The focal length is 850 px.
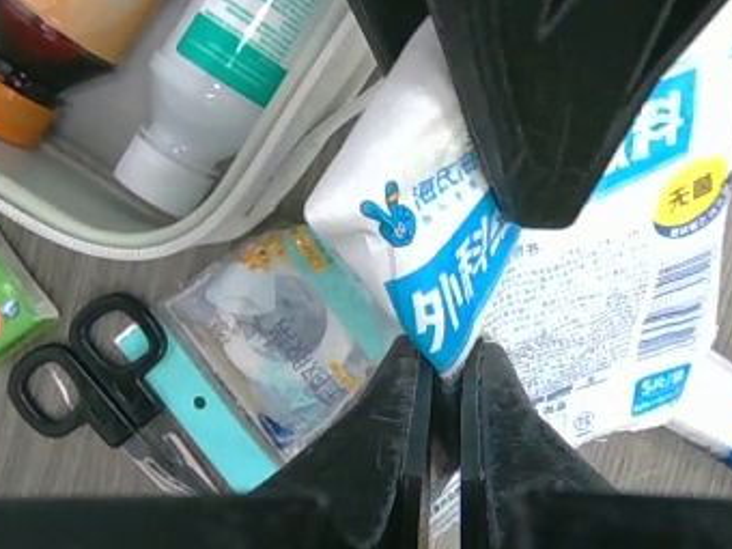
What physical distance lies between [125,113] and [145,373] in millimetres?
95

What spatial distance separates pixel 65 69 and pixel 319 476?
0.746ft

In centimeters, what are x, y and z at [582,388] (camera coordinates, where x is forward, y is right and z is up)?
(16.7, 4.4, -2.3)

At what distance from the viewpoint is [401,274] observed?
118mm

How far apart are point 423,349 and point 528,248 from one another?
3.0 cm

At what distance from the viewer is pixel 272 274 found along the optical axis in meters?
0.30

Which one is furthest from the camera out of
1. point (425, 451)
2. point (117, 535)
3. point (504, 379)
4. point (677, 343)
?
point (677, 343)

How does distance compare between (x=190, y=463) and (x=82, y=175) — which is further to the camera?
(x=190, y=463)

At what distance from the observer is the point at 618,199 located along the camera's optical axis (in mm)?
142

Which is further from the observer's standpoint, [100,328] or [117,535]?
[100,328]

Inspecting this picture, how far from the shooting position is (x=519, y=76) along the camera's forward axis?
10.4 centimetres

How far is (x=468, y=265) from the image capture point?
12.6 centimetres

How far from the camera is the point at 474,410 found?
108mm

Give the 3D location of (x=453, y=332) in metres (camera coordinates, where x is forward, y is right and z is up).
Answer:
(0.126, 0.013, -0.009)

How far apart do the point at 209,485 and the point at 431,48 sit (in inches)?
9.69

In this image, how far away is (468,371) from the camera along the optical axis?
12.5cm

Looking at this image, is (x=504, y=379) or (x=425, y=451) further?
(x=504, y=379)

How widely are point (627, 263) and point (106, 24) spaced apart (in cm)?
19.2

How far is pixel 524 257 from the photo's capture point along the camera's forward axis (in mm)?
142

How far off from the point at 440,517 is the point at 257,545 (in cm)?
10.5

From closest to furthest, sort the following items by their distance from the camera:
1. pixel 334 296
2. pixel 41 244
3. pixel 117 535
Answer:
pixel 117 535, pixel 334 296, pixel 41 244

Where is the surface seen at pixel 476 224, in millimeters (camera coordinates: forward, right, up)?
(125, 17, 7)

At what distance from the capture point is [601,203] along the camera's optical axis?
0.14 metres
